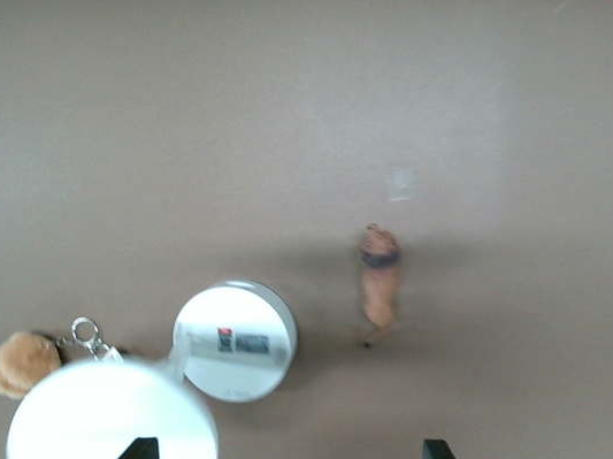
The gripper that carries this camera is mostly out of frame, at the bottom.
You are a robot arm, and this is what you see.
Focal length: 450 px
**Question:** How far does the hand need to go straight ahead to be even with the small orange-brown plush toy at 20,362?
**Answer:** 28.9 cm or so.

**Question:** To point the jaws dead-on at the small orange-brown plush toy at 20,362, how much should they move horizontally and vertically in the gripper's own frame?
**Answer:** It's 30.2 cm to the left and 4.8 cm down.

